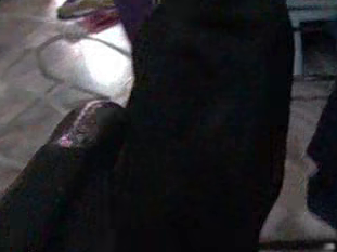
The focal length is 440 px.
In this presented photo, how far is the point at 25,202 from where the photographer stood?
0.208 ft

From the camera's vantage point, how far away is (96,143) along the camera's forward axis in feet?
0.259

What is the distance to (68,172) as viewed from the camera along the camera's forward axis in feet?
0.227

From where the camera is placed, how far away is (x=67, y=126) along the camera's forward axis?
0.279ft

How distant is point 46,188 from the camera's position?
2.57 inches

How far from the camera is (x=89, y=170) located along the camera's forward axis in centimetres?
7.4
